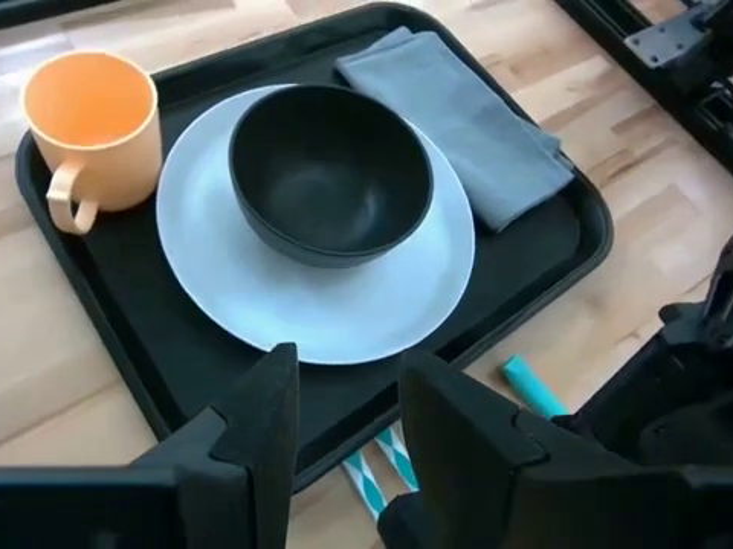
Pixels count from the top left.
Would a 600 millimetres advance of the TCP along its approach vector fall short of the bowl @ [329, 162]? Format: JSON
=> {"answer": false}
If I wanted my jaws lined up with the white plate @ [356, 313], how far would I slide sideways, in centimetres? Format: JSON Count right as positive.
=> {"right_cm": 2.9}
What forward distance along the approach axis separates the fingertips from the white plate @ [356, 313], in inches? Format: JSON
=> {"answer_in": 10.3}
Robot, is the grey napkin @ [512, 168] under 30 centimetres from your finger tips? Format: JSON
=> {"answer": false}
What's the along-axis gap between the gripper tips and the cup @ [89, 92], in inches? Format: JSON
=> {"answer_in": 11.3}
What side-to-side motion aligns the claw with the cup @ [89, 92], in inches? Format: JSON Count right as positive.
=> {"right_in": -6.7}
